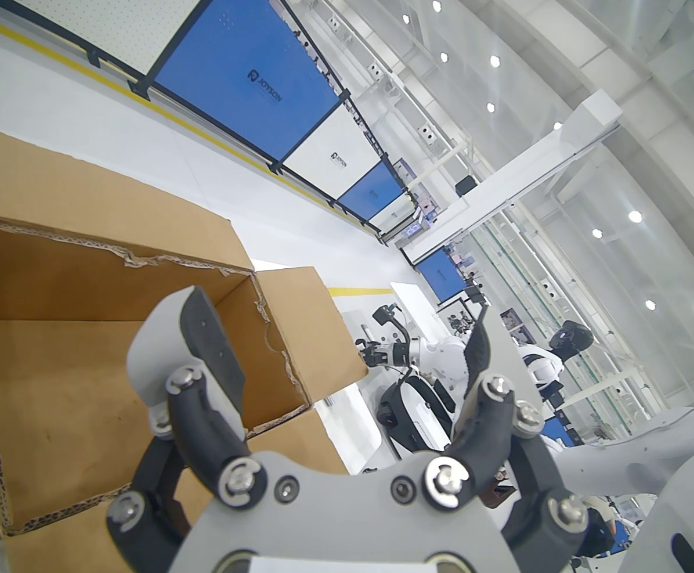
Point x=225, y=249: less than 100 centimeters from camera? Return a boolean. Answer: True
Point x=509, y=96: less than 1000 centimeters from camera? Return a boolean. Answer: True
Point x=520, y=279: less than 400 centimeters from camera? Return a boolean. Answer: False
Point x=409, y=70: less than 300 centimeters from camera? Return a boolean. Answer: False
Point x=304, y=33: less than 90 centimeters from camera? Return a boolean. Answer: False
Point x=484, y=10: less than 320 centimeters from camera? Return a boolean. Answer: False
